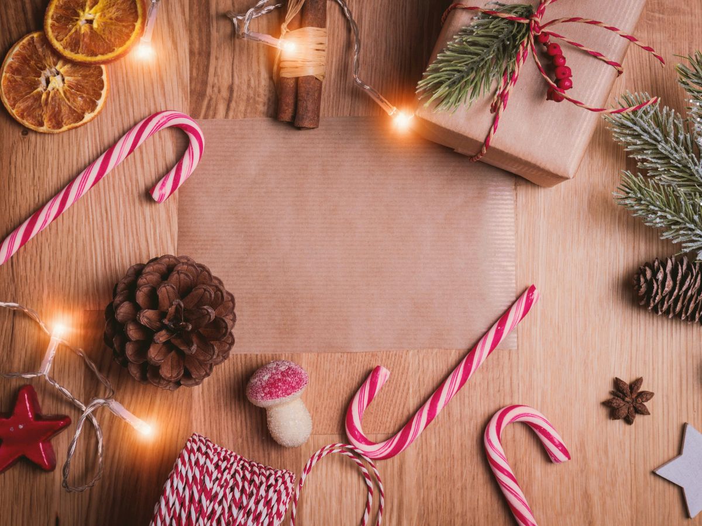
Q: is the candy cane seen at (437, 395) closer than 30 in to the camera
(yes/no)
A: yes
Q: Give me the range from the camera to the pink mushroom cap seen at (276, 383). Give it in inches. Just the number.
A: 13.5
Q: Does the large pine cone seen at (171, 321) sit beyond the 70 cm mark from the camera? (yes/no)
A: no
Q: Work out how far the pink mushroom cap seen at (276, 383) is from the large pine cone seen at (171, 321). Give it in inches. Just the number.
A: 2.5
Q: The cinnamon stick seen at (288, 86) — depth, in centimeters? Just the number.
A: 36.3
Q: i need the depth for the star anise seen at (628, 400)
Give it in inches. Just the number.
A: 14.4
